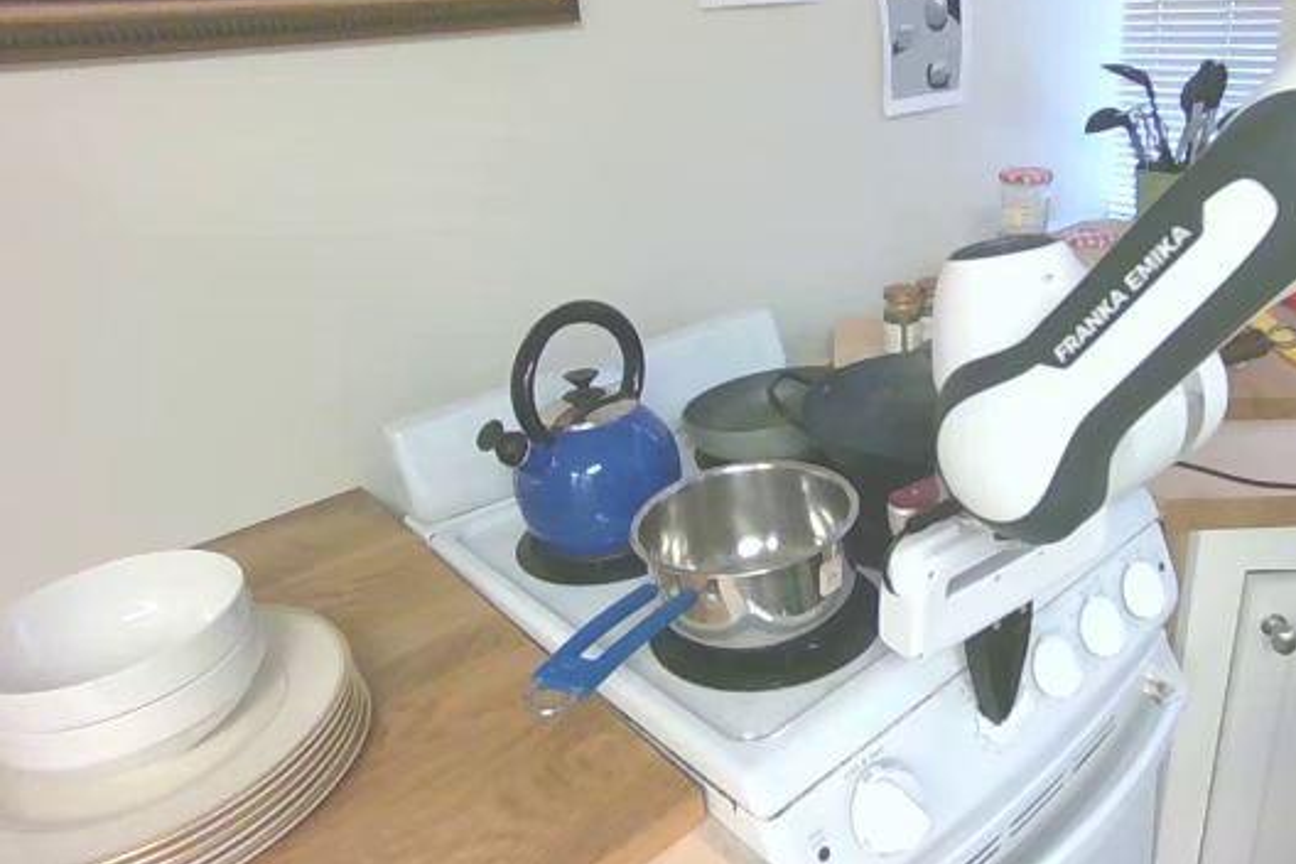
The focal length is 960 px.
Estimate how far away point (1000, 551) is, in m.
0.64
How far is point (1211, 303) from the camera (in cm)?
39.0
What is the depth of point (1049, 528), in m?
0.47
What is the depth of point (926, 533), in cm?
60.5
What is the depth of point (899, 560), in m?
0.60
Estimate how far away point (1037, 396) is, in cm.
45.0
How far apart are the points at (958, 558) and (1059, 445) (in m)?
0.18
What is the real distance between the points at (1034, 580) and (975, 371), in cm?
24.3
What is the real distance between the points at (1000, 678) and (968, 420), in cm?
28.3
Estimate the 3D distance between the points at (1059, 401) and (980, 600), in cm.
22.9
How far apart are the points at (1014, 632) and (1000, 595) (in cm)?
5.0
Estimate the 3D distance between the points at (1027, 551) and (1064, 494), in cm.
20.6
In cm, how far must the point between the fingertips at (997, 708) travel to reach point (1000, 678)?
3.9
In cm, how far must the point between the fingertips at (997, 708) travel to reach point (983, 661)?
5.4
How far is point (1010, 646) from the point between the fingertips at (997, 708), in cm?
5.8
